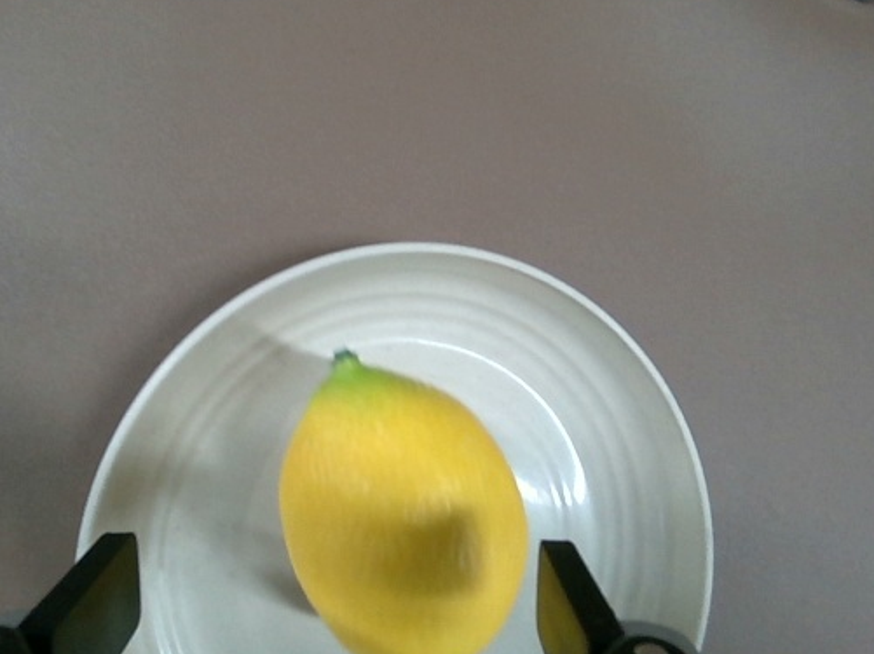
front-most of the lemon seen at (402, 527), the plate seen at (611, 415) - The lemon
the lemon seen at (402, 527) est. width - 7.2 cm
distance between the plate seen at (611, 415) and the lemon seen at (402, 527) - 10.0 cm
